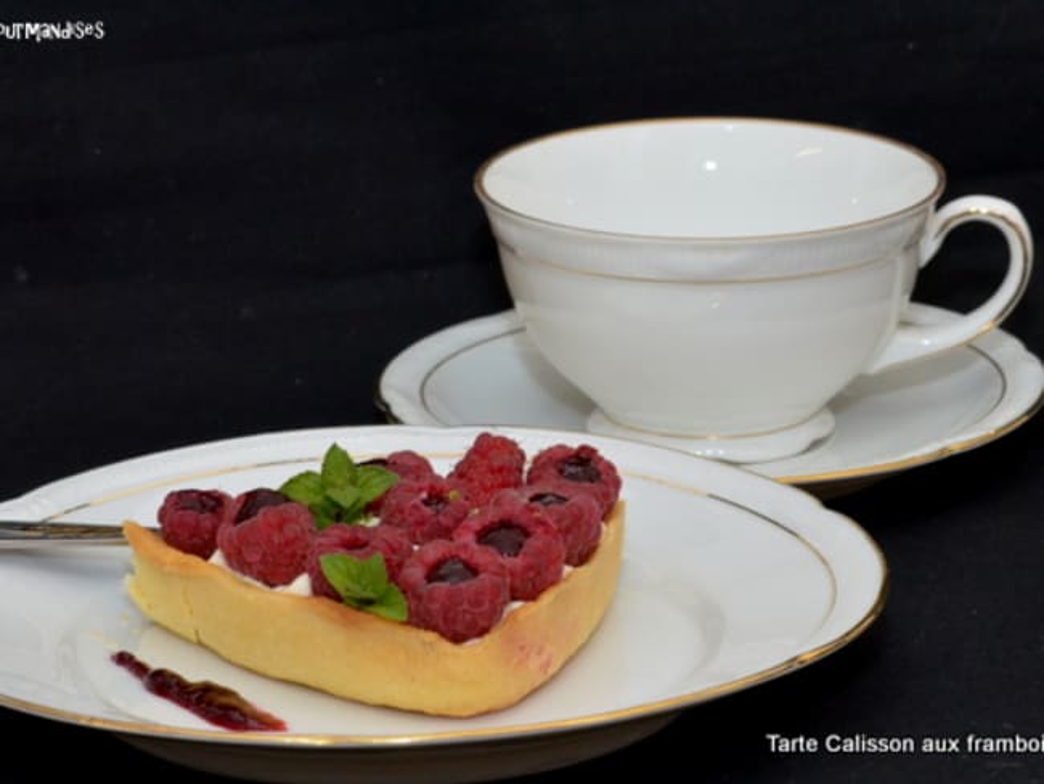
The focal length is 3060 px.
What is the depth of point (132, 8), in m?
0.759
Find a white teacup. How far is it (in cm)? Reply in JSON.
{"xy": [726, 272], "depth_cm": 62.3}
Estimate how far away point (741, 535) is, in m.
0.576
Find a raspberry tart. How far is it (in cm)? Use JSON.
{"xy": [394, 572], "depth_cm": 52.8}
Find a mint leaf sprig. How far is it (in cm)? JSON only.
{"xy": [339, 487], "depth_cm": 55.5}
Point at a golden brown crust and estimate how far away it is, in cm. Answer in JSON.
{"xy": [375, 638], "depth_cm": 52.6}
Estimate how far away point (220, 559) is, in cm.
55.2
